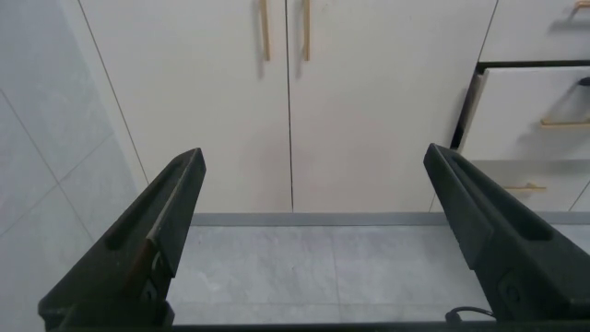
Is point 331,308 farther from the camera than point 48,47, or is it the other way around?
Point 331,308 is further away.
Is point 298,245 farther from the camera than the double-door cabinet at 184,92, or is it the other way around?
Point 298,245 is further away.
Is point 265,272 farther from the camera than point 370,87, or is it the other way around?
Point 265,272 is further away.
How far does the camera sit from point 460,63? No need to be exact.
Depth: 639 mm.
